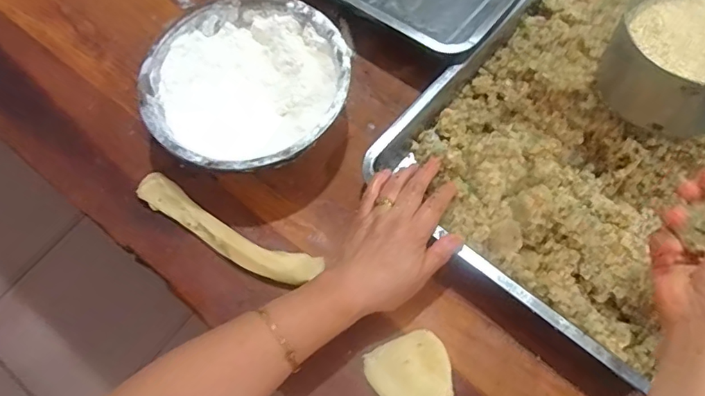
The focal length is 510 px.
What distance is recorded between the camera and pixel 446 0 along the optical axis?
67.5cm

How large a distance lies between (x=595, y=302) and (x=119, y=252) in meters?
1.180

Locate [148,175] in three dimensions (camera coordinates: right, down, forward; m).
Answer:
(-0.235, -0.025, 0.586)

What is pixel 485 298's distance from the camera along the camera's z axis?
1.700 ft

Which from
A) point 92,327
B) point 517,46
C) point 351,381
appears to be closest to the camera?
point 351,381

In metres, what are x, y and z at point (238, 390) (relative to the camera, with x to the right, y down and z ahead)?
(-0.091, 0.155, 0.400)

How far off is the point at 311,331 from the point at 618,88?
0.380 metres

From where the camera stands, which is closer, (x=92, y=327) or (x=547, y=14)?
(x=547, y=14)

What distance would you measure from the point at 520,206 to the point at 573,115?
0.427 feet

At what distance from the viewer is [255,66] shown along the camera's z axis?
0.627 metres

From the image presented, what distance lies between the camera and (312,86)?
594mm

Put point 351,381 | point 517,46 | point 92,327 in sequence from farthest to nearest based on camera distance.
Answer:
point 92,327, point 517,46, point 351,381

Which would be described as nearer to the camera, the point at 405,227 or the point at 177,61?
the point at 405,227

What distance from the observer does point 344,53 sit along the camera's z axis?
1.846 ft

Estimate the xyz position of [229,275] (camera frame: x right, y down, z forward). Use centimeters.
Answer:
(-13.0, 8.3, 53.7)

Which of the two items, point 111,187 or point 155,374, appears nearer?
point 155,374

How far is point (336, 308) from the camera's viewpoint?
1.488 ft

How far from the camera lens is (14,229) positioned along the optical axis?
1278mm

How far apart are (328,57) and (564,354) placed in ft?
1.326

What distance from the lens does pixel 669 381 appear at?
1.175 ft

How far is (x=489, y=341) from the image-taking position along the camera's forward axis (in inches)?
19.60

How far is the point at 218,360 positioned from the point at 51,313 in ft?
3.516

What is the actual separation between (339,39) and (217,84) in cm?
15.4
